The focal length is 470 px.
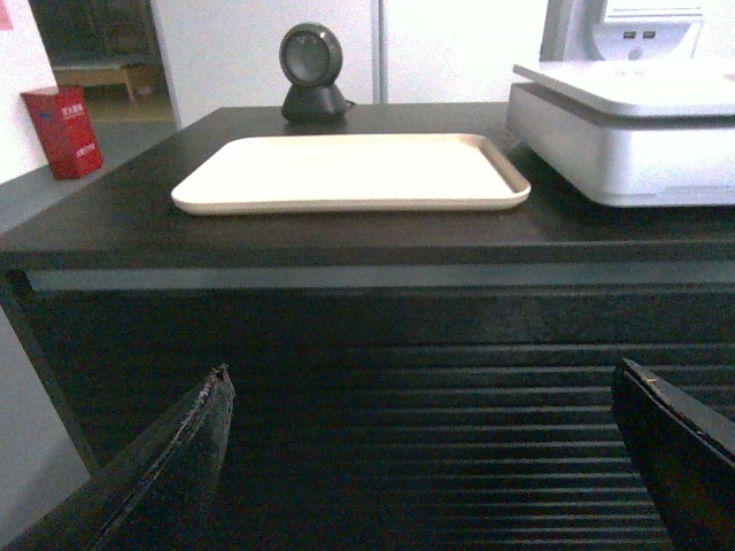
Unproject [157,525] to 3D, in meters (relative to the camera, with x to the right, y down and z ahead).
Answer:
(-0.035, 0.038, 0.073)

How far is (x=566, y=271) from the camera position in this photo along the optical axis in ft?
1.116

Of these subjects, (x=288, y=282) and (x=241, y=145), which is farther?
(x=241, y=145)

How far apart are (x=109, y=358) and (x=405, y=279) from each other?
0.836ft

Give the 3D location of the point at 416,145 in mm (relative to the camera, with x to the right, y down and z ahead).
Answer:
(47, -172, 563)

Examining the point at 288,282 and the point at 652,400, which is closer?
the point at 652,400

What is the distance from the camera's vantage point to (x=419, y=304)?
35.0cm

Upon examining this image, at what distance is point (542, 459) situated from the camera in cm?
42.6

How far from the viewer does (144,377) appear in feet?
1.278

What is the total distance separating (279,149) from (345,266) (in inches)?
11.24

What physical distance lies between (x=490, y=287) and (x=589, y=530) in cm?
30.9

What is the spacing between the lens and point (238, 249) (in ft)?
1.114

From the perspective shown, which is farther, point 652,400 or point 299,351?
point 299,351

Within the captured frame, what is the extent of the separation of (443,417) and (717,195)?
0.269 meters

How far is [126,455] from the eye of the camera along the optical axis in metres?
0.074

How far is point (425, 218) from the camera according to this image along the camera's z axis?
0.375 m

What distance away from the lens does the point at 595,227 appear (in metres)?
0.347

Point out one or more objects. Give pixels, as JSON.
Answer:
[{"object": "red box", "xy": [63, 129]}]
